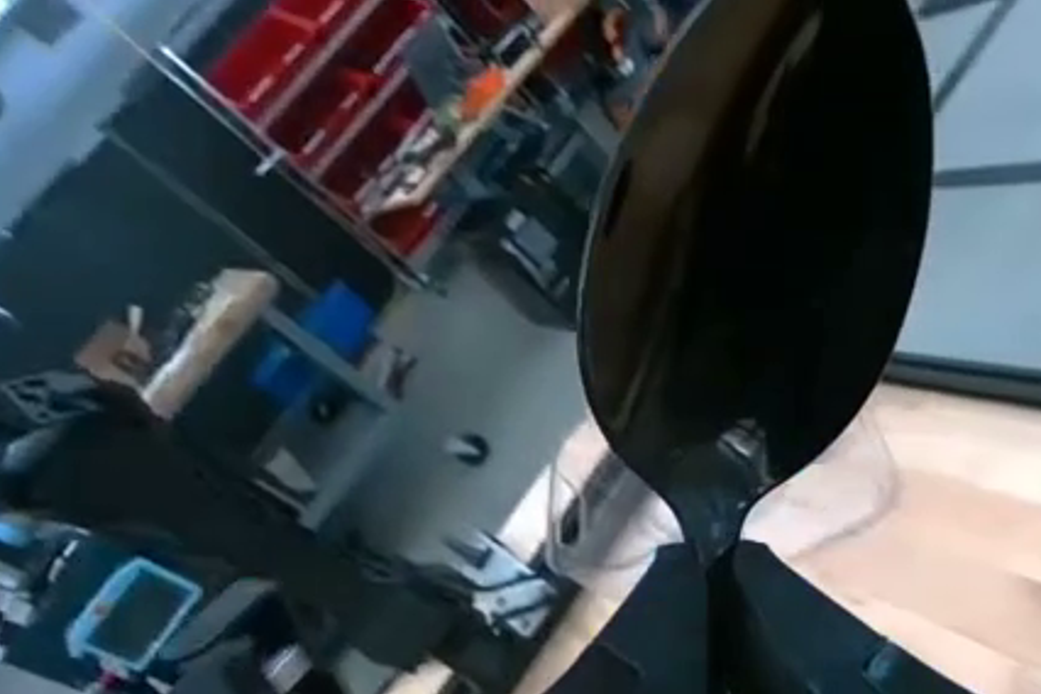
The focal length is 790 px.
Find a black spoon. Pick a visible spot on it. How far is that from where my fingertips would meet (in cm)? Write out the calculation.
Where the fingertips would meet: pixel (708, 573), depth ≈ 10.9 cm
Black spoon: pixel (761, 216), depth ≈ 10.4 cm
Ahead = object depth - fingertip depth = 10.4 - 10.9 = -0.5 cm
Right of the fingertips ≈ 0.7 cm
Down from the fingertips ≈ -4.8 cm
Total distance = sqrt(ahead^2 + right^2 + down^2) = sqrt((-0.5)^2 + 0.7^2 + (-4.8)^2) = 4.9 cm
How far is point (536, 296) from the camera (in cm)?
304.7
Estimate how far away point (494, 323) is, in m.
3.618
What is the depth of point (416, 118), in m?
3.862
